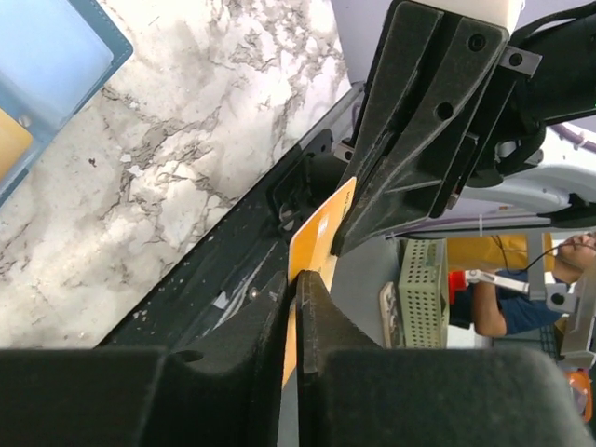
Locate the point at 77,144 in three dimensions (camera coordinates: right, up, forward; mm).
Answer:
(-127, 45, 238)

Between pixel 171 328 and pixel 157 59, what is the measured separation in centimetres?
19.5

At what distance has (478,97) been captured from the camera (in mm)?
190

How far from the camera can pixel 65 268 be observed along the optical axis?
22.6cm

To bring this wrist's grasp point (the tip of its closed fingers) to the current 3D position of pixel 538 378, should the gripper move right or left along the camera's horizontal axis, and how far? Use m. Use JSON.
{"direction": "right", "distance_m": 0.021}

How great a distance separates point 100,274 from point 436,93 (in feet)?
0.697

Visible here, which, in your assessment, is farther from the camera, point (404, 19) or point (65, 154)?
point (65, 154)

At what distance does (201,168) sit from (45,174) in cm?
12.8

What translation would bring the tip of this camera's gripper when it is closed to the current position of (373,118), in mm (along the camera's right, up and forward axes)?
(37, 70, 40)

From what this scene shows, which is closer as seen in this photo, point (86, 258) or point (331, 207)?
point (331, 207)

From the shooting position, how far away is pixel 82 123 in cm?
24.1

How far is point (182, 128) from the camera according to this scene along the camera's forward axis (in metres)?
0.316

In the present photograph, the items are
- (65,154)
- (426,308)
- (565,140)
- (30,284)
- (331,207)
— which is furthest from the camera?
(426,308)

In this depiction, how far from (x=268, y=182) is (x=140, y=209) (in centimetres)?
17.3

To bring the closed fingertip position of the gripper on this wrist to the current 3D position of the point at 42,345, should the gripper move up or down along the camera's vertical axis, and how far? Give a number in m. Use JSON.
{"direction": "down", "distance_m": 0.043}

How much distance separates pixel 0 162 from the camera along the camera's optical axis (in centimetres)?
19.1

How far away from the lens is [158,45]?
11.76 inches

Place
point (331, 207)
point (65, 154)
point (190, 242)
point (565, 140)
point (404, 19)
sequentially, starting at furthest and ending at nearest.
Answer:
point (565, 140) → point (190, 242) → point (65, 154) → point (404, 19) → point (331, 207)

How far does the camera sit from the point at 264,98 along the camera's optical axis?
0.428 metres

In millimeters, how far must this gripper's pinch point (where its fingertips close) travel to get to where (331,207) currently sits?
30

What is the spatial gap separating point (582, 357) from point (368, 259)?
351 mm

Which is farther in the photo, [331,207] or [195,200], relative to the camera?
[195,200]

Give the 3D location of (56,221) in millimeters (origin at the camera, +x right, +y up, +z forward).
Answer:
(-132, 1, 224)

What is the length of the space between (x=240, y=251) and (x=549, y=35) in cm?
28.4

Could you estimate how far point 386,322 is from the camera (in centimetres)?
76.0

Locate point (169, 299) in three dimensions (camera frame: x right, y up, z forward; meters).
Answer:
(-0.092, -0.055, 0.294)

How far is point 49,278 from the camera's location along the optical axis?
0.219 m
